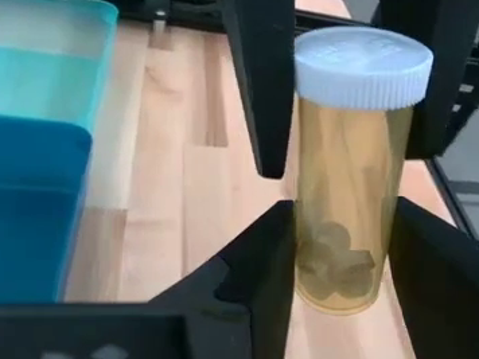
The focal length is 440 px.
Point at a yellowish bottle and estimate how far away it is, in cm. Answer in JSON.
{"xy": [362, 65], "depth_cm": 7.5}
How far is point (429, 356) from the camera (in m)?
0.078
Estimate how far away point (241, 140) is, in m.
0.455
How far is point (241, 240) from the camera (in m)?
0.081
